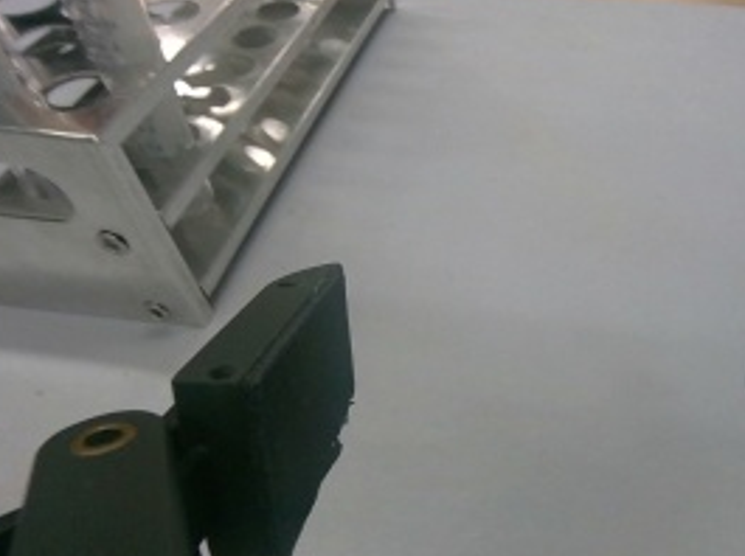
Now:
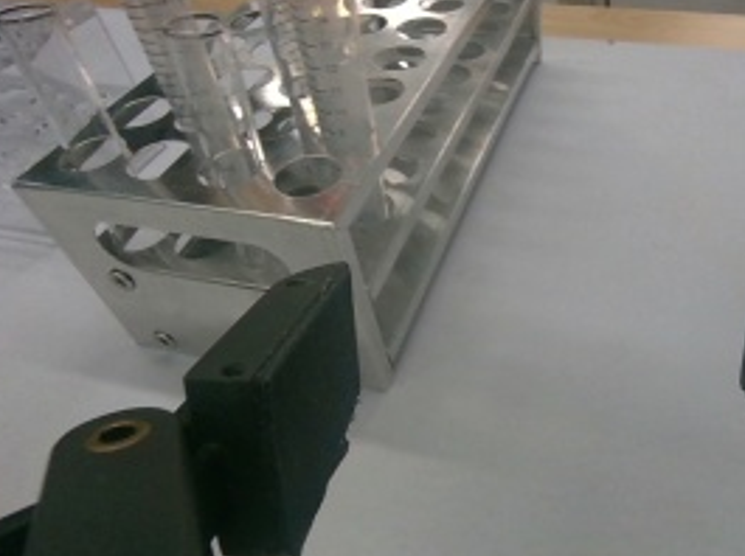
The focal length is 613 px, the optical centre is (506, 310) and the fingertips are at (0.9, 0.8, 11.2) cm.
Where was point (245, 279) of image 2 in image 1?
[26, 209]
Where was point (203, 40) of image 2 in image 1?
out of view
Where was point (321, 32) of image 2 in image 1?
out of view
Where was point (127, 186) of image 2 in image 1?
out of view
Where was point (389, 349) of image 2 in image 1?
[203, 283]
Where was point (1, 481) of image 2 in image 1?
out of view
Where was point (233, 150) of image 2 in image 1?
out of view
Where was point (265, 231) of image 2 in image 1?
[26, 148]
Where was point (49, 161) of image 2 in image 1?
out of view
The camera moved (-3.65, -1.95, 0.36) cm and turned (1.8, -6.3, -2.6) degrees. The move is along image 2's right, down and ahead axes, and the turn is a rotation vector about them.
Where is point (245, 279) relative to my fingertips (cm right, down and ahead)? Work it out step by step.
Same point in image 1: (26, 209)
Lens distortion: small
With the camera's turn undone = (26, 209) rotated by (-1.8, 6.3, 2.6) degrees = (133, 217)
Shift in x = 133 - 245 = -112 px
Pixels from centre = 133 - 506 = -373 px
Depth = (focal length × move right - pixels from centre × move ahead) / shift = (613 × (-3.65) - (-373) × 0.36) / (-112) = (-2237.45 - (-134.28)) / (-112) = -2103.17 / (-112) = 18.8 cm
Right of the camera = (x - centre x) × depth / focal length = (245 - 506) × 18.8 / 613 = -8.0 cm
Down from the camera = (y - centre y) × depth / focal length = (279 - 310) × 18.8 / 613 = -1.0 cm
From the fingertips = (right, down, depth) - fingertips = (-8.0, -1.0, 18.8) - (0.9, 0.8, 11.2) = (-8.9, -1.8, 7.6) cm
Would closing now pinch that exact spot? no
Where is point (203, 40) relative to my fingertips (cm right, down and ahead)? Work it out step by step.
Same point in image 1: out of view, so can't triangulate
Depth by eye ≈ 16.9 cm
Right of the camera = (x - centre x) × depth / focal length = (203 - 506) × 16.9 / 613 = -8.4 cm
Down from the camera = (y - centre y) × depth / focal length = (40 - 310) × 16.9 / 613 = -7.4 cm
From the fingertips = (right, down, depth) - fingertips = (-8.4, -7.4, 16.9) - (0.9, 0.8, 11.2) = (-9.3, -8.2, 5.7) cm
Would closing now pinch that exact spot? no
